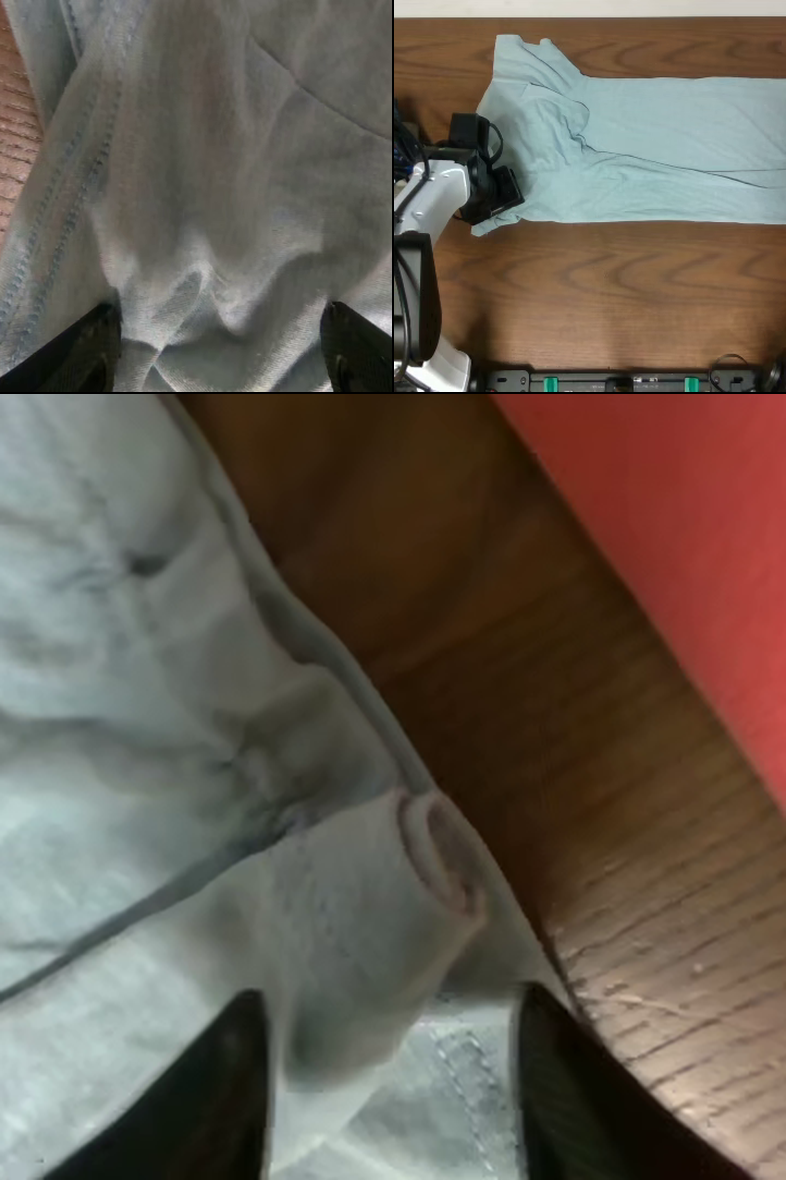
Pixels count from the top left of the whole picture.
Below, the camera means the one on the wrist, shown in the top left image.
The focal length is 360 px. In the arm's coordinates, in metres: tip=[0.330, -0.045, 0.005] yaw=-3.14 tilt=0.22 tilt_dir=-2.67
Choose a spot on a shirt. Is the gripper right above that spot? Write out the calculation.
Shirt: at (284, 163)
Spot straight below the gripper: (214, 305)
Gap right in the image ≈ 0.017 m
Gap up in the image ≈ 0.042 m
Image right, in the arm's axes = (cos(yaw), sin(yaw)) = (cos(-3.14), sin(-3.14)) = (-1.000, -0.002)
Image up, in the arm's axes = (-sin(yaw), cos(yaw)) = (0.002, -1.000)
Move = gap right * image right + gap up * image up = 0.017 * (-1.000, -0.002) + 0.042 * (0.002, -1.000) = (-0.017, -0.042) m
Goal = tip + move = (0.330, -0.045) + (-0.017, -0.042) = (0.313, -0.087) m
Distance to move = sqrt((-0.017)^2 + (-0.042)^2) = 0.045 m
Lined up (within 0.02 m)? 0.045 >= 0.02, so no
